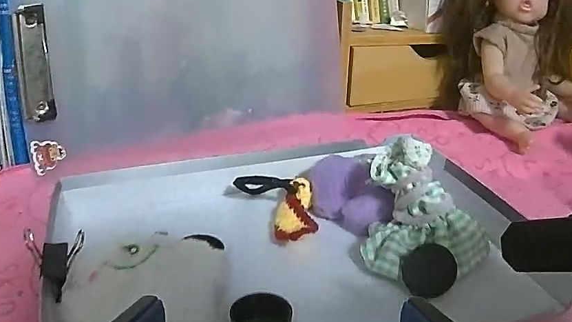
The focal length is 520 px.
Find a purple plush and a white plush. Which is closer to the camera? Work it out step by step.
Purple plush: pixel (343, 187), depth ≈ 37.2 cm
White plush: pixel (151, 277), depth ≈ 25.5 cm
Comparison: 25.5 < 37.2
Closer to the camera: white plush
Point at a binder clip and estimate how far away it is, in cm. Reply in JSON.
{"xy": [54, 256], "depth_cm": 27.2}
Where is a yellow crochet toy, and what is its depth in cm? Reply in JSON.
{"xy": [292, 215], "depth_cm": 36.0}
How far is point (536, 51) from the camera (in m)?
0.550
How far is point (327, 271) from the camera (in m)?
0.323
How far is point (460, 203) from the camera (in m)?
0.389
